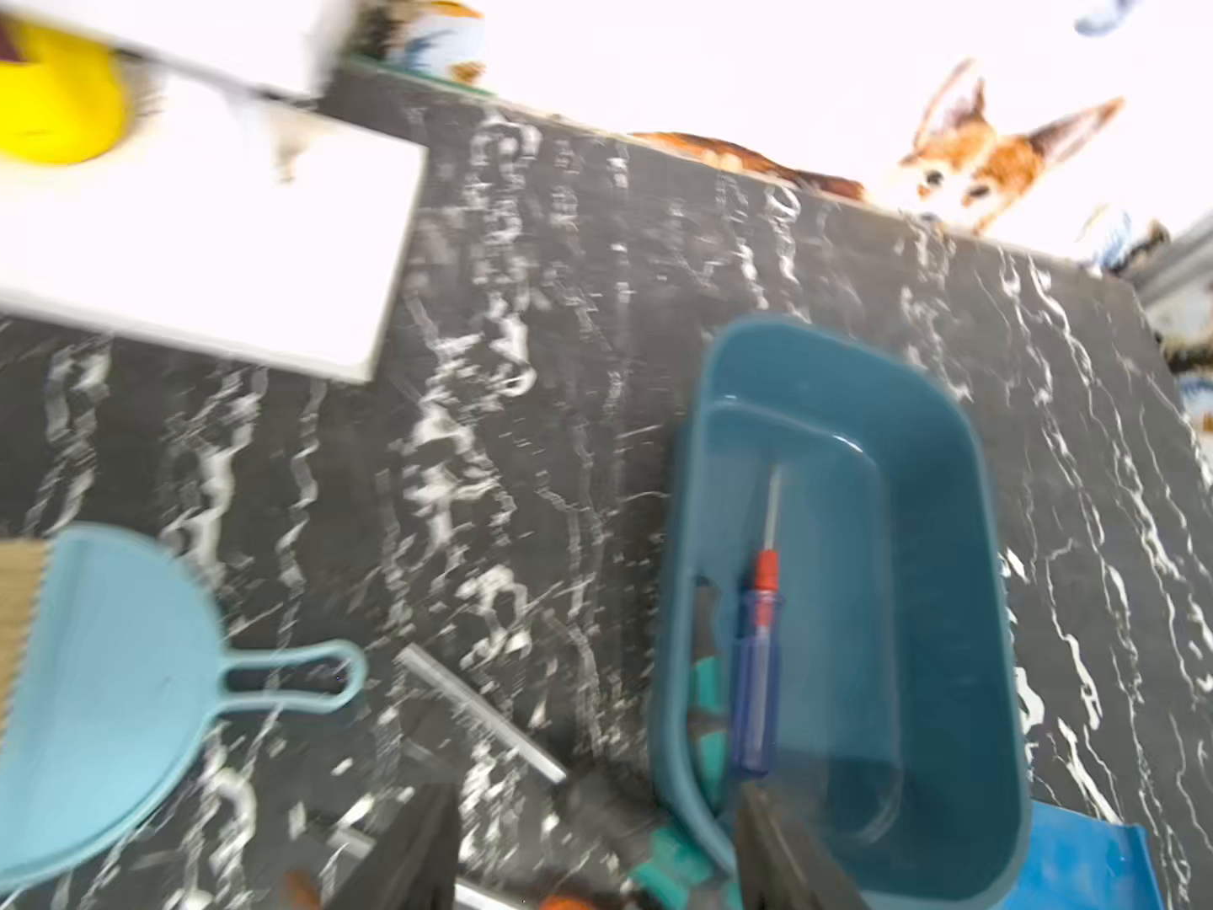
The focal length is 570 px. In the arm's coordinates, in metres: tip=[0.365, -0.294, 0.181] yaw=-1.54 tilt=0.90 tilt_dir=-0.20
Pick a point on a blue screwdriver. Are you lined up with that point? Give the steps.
Blue screwdriver: at (757, 647)
Spot straight below the gripper: (490, 776)
Error right in the picture ~ 0.130 m
Error up in the picture ~ 0.055 m
Picture right, in the arm's axes = (cos(yaw), sin(yaw)) = (cos(-1.54), sin(-1.54)) = (0.031, -1.000)
Picture up, in the arm's axes = (-sin(yaw), cos(yaw)) = (1.000, 0.031)
Move = error right * picture right + error up * picture up = 0.130 * (0.031, -1.000) + 0.055 * (1.000, 0.031) = (0.059, -0.128) m
New position = tip + move = (0.365, -0.294) + (0.059, -0.128) = (0.424, -0.422) m
Length of the move = sqrt(0.059**2 + (-0.128)**2) = 0.141 m
Lined up (within 0.02 m)? 0.141 >= 0.02, so no
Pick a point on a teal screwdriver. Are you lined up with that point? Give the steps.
Teal screwdriver: at (667, 865)
Spot straight below the gripper: (490, 776)
Error right in the picture ~ 0.070 m
Error up in the picture ~ -0.030 m
Picture right, in the arm's axes = (cos(yaw), sin(yaw)) = (cos(-1.54), sin(-1.54)) = (0.031, -1.000)
Picture up, in the arm's axes = (-sin(yaw), cos(yaw)) = (1.000, 0.031)
Move = error right * picture right + error up * picture up = 0.070 * (0.031, -1.000) + (-0.030) * (1.000, 0.031) = (-0.028, -0.071) m
New position = tip + move = (0.365, -0.294) + (-0.028, -0.071) = (0.337, -0.365) m
Length of the move = sqrt((-0.028)**2 + (-0.071)**2) = 0.076 m
Lined up (within 0.02 m)? 0.076 >= 0.02, so no
